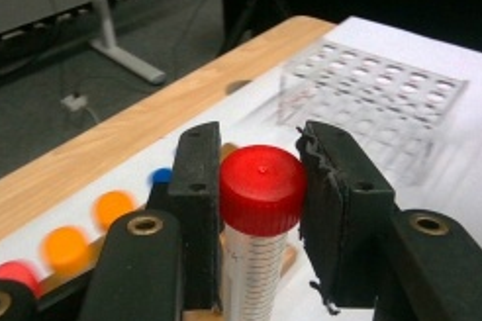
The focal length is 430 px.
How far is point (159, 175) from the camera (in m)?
0.229
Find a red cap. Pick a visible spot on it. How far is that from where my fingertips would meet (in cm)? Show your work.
Where the fingertips would meet: pixel (257, 173), depth ≈ 11.4 cm
Red cap: pixel (263, 171), depth ≈ 9.8 cm
Forward = object depth − fingertip depth = 9.8 − 11.4 = -1.6 cm
Right of the fingertips ≈ 0.0 cm
Down from the fingertips ≈ -0.2 cm
Total distance = √(forward² + right² + down²) = √((-1.6)² + 0.0² + (-0.2)²) = 1.6 cm
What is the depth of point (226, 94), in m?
0.547
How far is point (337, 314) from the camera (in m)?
0.293
